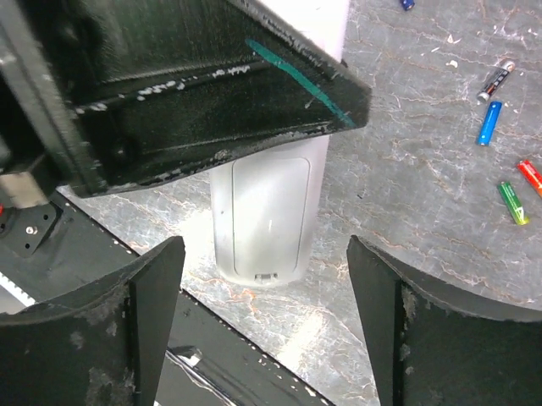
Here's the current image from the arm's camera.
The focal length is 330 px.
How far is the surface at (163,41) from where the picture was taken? 8.1cm
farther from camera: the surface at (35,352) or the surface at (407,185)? The surface at (407,185)
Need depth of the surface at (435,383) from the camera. 7.4cm
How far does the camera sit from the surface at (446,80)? 32.8cm
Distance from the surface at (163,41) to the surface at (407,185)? 29.9cm
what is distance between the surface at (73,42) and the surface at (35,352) 6.6cm
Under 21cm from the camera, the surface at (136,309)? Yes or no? Yes
